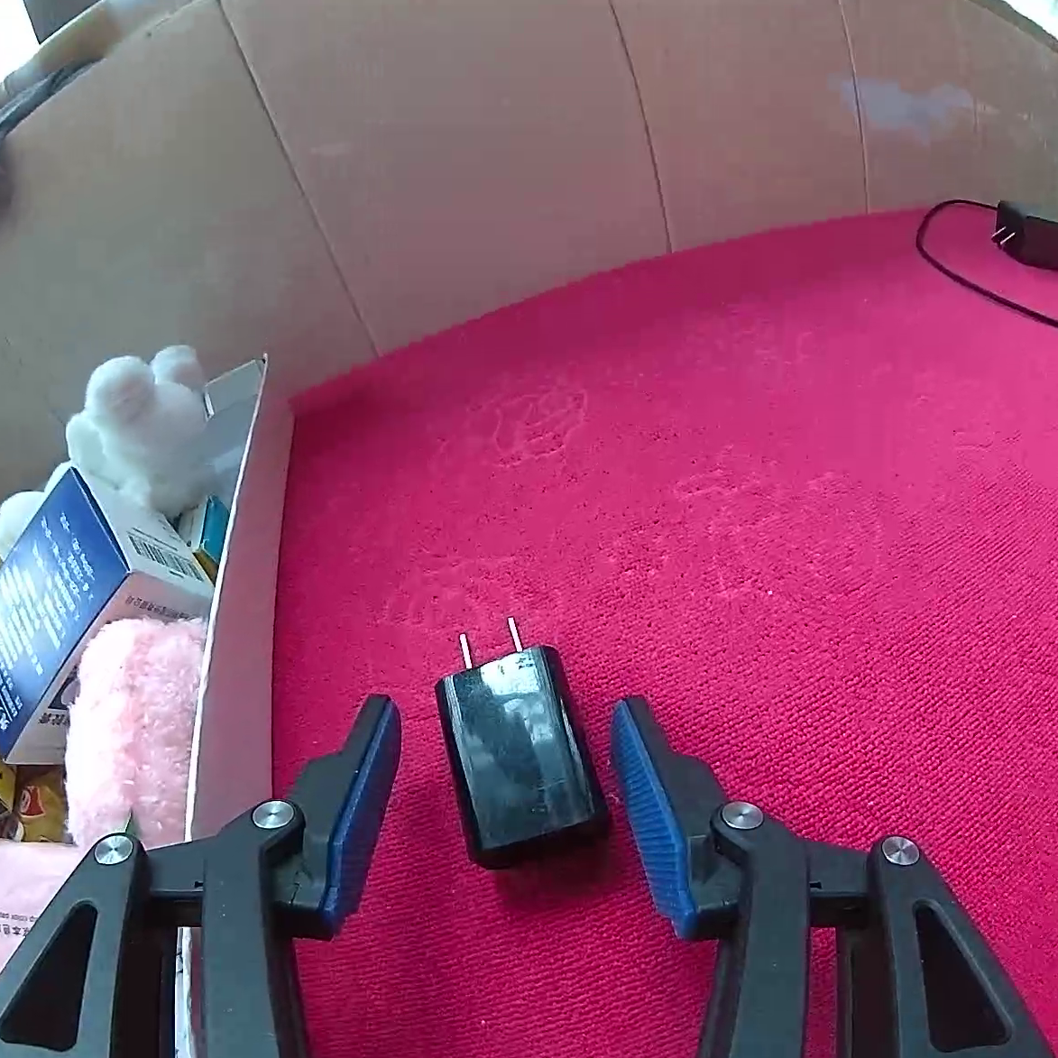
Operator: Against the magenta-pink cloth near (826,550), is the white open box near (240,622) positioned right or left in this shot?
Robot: left
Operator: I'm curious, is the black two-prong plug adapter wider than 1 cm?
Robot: yes
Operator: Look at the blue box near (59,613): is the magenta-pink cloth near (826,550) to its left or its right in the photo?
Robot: right
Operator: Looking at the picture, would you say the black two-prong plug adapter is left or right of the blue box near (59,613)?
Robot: right
